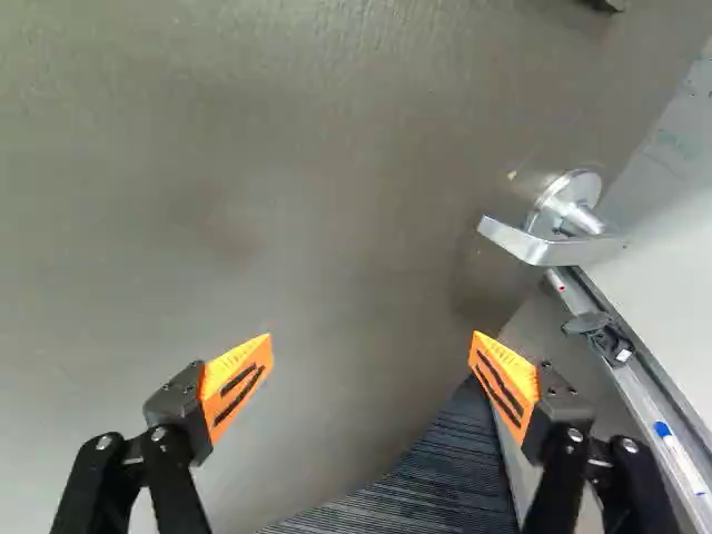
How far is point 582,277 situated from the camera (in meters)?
0.783

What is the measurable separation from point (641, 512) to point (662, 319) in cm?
73.3

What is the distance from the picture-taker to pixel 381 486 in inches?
34.15

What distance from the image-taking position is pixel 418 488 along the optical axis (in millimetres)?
876

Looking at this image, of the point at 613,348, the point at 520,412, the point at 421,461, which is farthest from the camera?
the point at 421,461

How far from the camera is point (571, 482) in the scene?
0.284ft

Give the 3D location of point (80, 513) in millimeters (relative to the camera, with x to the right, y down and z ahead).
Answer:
(-86, 71, 74)

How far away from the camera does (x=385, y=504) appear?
82.8 cm

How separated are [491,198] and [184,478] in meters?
0.274

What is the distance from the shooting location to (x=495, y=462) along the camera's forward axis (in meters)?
0.968

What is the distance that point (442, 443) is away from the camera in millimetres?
995

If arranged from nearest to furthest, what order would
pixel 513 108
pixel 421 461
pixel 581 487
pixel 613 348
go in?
pixel 581 487
pixel 513 108
pixel 613 348
pixel 421 461

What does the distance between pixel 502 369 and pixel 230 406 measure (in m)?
0.145

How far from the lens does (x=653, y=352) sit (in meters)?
0.555

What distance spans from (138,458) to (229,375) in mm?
45

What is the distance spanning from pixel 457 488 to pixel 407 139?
111.3cm

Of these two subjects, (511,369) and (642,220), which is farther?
(642,220)

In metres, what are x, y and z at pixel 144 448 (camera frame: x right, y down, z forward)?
(-0.084, 0.065, 0.098)

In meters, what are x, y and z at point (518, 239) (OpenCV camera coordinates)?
(0.125, -0.031, 0.216)

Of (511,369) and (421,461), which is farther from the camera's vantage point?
(421,461)

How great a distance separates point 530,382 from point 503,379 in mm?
15

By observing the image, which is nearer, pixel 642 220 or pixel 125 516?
pixel 125 516

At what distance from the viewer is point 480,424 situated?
1072 millimetres
